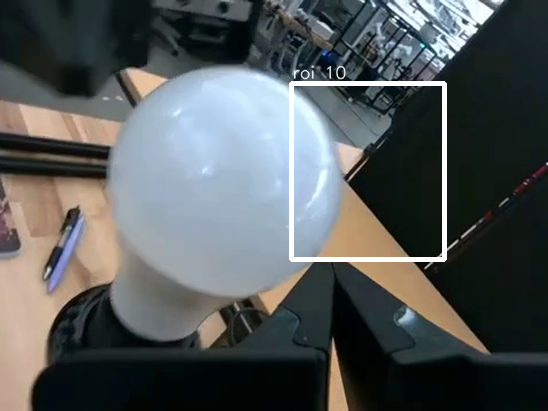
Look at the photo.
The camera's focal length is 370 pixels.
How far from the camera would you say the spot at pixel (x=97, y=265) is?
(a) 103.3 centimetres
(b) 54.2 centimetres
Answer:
(b) 54.2 centimetres
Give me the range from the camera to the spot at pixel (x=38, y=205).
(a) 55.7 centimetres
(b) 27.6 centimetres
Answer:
(a) 55.7 centimetres
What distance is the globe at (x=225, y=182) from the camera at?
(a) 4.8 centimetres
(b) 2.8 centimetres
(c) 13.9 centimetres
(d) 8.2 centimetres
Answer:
(d) 8.2 centimetres
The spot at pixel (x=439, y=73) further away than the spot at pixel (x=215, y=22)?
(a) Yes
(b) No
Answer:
(a) Yes
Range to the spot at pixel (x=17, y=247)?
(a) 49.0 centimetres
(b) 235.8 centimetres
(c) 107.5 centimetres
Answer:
(a) 49.0 centimetres
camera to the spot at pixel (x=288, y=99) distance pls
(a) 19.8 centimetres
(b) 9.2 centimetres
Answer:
(b) 9.2 centimetres
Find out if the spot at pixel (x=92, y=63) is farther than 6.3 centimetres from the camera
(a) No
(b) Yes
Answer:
(b) Yes
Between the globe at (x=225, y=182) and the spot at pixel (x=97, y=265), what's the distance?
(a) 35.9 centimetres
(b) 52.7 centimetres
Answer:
(b) 52.7 centimetres
